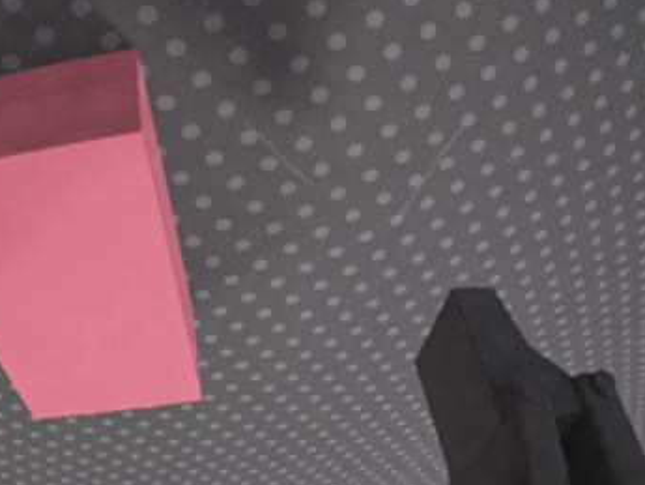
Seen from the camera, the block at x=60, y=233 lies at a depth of 98 mm.
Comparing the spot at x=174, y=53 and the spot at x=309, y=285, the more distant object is the spot at x=309, y=285.
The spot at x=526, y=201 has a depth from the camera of 163 mm.
